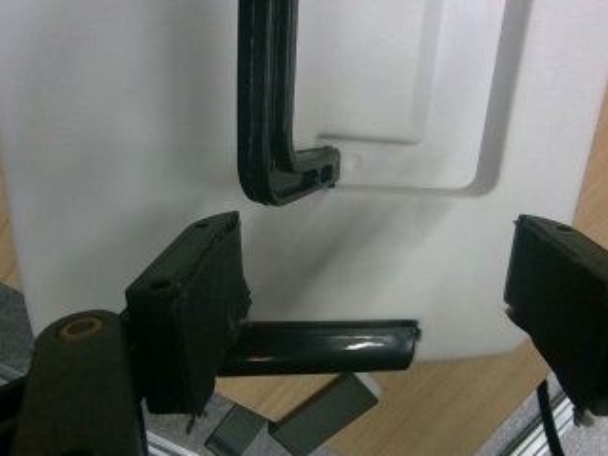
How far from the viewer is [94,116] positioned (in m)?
0.114

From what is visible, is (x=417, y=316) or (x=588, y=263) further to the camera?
(x=417, y=316)

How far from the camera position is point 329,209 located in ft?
0.414

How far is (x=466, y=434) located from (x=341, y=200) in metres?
0.141

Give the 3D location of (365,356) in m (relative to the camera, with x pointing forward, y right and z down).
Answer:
(0.137, 0.021, 0.043)

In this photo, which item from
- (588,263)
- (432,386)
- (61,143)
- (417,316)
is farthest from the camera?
(432,386)

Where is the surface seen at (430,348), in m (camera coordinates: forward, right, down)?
(0.142, 0.045, 0.043)

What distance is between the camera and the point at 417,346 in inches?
5.55

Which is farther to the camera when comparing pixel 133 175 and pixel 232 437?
pixel 232 437

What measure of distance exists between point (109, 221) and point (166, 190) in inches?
0.73

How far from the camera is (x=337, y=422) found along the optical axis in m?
0.175

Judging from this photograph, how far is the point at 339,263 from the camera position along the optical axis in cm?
13.1

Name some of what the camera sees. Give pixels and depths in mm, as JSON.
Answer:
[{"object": "lid", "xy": [128, 143], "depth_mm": 117}, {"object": "black latch", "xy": [323, 346], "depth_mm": 136}]

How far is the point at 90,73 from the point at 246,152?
60 millimetres

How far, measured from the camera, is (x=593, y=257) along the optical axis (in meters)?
0.073

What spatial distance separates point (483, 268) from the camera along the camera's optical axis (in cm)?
13.5

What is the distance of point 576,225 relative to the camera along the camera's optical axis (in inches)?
6.46

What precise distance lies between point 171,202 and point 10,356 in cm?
88.7
